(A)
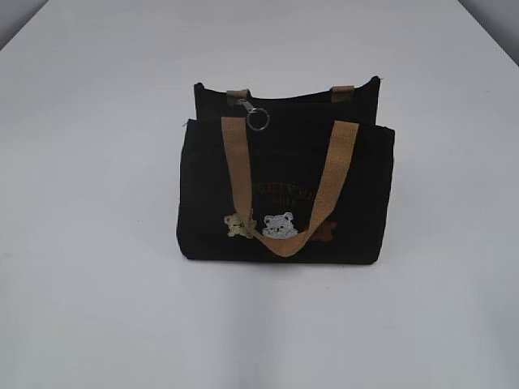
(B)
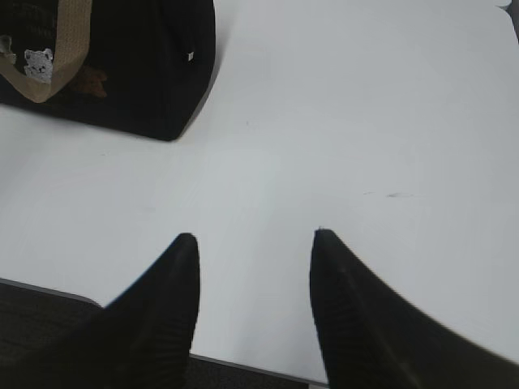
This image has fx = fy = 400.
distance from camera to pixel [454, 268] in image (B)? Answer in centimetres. Somewhere near 35.1 cm.
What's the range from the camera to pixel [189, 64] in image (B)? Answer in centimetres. About 41.2 cm from the camera.
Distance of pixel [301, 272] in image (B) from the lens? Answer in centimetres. Roughly 34.3 cm from the viewpoint.
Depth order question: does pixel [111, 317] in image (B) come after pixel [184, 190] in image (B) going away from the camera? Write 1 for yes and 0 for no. 0
